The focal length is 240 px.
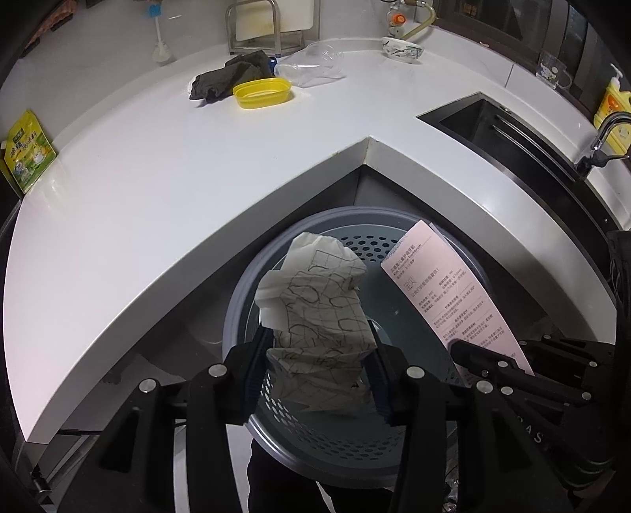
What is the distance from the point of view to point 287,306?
9.8 centimetres

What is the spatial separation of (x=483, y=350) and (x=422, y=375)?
0.095 metres

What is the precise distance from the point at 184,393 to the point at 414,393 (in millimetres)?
78

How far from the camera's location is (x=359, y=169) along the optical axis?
0.257 metres

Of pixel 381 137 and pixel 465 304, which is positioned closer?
pixel 465 304

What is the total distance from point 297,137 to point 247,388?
0.670 feet

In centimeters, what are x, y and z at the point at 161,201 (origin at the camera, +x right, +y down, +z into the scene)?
(-12.3, -5.0, 16.0)

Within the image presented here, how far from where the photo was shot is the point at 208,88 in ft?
0.747

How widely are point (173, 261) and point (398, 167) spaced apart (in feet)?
0.677

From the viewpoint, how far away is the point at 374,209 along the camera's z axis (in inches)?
9.31

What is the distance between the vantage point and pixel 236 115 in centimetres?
22.8

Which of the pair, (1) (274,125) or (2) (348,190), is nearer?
(1) (274,125)

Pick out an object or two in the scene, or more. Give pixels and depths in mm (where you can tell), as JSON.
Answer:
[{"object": "grey perforated trash bin", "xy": [248, 299], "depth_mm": 199}, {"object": "yellow dish", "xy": [262, 92]}, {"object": "dark cloth", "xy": [224, 77], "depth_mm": 232}, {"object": "counter", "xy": [157, 177], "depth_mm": 176}, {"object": "green packet", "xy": [28, 150]}, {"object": "pink package", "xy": [453, 299], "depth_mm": 157}]

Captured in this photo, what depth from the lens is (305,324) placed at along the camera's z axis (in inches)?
3.84

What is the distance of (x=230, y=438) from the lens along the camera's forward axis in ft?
2.263

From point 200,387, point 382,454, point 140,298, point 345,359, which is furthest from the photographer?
point 382,454

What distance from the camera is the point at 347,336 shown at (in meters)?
0.098

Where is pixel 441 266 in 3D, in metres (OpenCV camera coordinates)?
(0.094, 0.002, 0.164)
